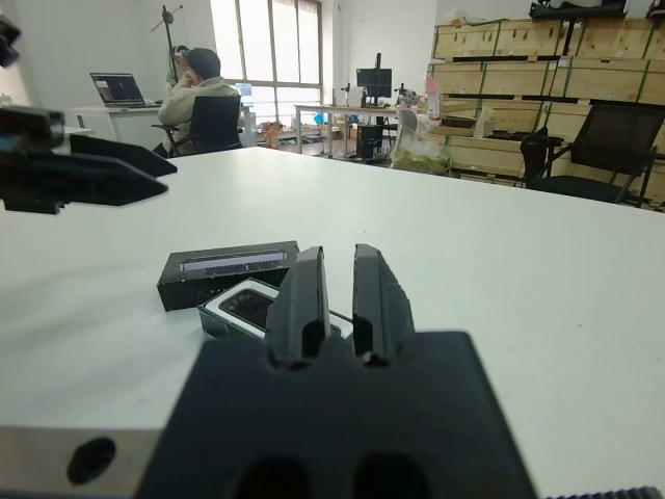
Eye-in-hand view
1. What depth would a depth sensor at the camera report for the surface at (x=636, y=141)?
1.87 m
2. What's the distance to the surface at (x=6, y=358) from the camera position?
0.19 m
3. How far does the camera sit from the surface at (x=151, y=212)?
0.45 m
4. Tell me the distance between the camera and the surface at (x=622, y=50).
2.14 m
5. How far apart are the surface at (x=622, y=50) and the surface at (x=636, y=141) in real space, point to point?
0.86 m
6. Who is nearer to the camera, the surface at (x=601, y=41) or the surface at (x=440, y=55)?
The surface at (x=601, y=41)
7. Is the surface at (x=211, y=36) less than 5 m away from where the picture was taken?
Yes
